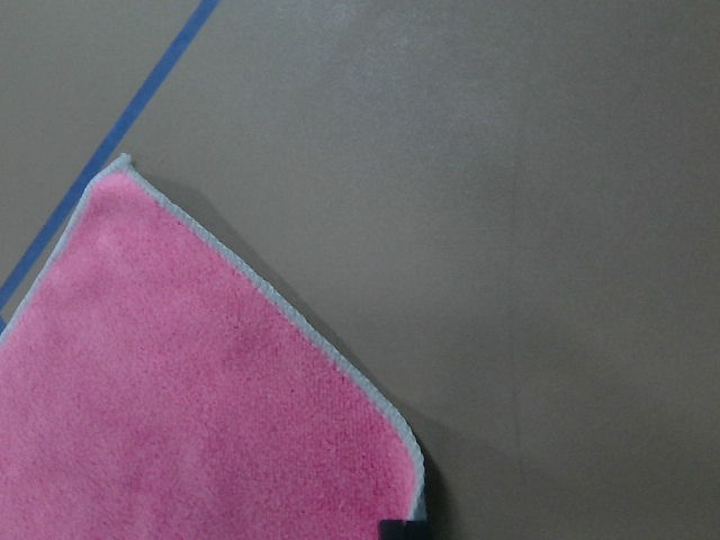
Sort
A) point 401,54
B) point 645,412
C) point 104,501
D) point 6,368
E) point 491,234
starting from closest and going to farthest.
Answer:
point 645,412 < point 491,234 < point 401,54 < point 104,501 < point 6,368

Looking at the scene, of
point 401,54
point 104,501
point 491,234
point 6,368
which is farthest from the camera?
point 6,368

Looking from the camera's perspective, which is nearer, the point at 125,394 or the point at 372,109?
the point at 372,109

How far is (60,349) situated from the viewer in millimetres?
260

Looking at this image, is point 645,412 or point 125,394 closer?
point 645,412

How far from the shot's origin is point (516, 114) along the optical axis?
0.19 metres

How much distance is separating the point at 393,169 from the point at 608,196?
80 mm

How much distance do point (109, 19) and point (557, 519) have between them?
322 mm

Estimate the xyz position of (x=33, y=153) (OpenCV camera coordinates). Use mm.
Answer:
(-186, -65, 295)

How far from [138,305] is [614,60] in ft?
0.73

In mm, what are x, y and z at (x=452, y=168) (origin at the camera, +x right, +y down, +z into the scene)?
(36, -39, 201)

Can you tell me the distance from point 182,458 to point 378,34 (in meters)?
0.20

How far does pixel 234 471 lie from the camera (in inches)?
8.38

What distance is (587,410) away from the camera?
0.17 metres

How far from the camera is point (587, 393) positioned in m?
0.17

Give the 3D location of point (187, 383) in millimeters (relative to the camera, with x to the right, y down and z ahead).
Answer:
(-76, 50, 227)

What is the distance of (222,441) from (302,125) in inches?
5.51

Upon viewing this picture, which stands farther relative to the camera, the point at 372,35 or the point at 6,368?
the point at 6,368

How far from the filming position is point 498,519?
0.18 meters

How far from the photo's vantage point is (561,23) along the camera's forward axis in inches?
7.60

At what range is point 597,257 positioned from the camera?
17.7 cm

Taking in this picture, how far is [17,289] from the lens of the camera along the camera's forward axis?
28.4 centimetres

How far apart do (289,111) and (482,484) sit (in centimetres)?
17.1
